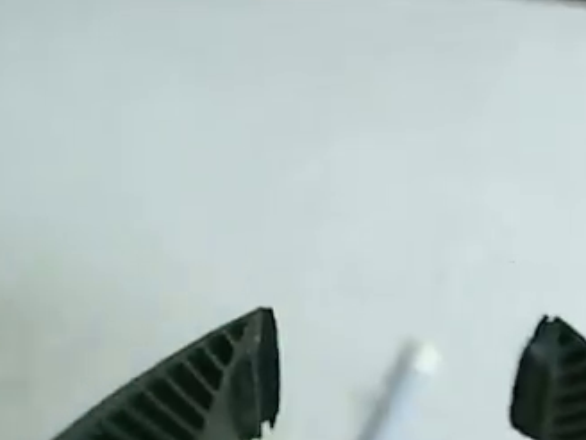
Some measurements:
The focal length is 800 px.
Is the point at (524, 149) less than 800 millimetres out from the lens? yes
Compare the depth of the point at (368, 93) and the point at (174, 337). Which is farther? the point at (368, 93)
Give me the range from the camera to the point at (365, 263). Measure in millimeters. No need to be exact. roughly 385 millimetres
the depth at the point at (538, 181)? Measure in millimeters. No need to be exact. roughly 407 millimetres
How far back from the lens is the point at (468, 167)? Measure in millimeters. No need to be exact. roughly 412 millimetres
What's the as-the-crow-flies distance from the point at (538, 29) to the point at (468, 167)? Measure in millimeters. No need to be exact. roughly 109 millimetres
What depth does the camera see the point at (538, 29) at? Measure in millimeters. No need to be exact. roughly 462 millimetres
